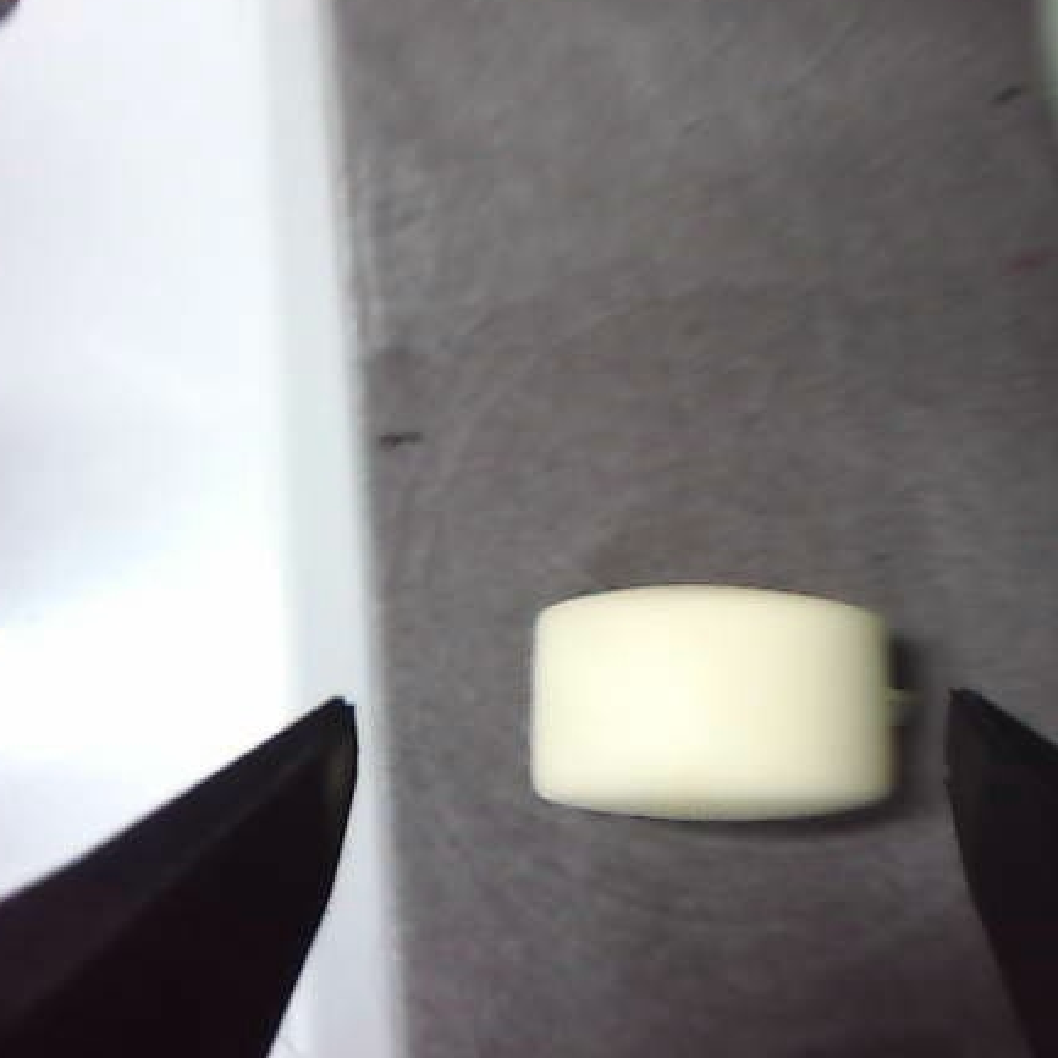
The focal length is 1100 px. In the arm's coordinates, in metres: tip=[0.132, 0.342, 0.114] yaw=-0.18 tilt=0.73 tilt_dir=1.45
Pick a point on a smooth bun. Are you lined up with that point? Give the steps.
Smooth bun: pixel (709, 697)
Going straight down, the gripper lands at: (668, 771)
Error right in the image ≈ 0.007 m
Error up in the image ≈ 0.011 m
Image right, in the arm's axes = (cos(yaw), sin(yaw)) = (cos(-0.18), sin(-0.18)) = (0.984, -0.179)
Image up, in the arm's axes = (-sin(yaw), cos(yaw)) = (0.179, 0.984)
Move = error right × image right + error up × image up = 0.007 × (0.984, -0.179) + 0.011 × (0.179, 0.984) = (0.009, 0.010) m
New position = tip + move = (0.132, 0.342) + (0.009, 0.010) = (0.141, 0.352) m
Distance to move = √(0.009² + 0.010²) = 0.013 m
Lined up (within 0.02 m)? 0.013 < 0.02, so yes
